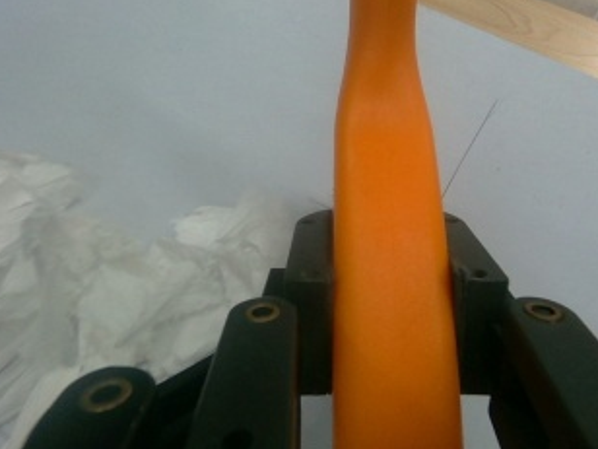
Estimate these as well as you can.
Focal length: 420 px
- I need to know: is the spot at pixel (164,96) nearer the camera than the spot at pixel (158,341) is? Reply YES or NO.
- NO
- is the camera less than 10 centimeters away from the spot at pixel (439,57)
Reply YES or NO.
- NO
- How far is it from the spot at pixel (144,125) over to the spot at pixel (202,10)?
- 10.0 centimeters
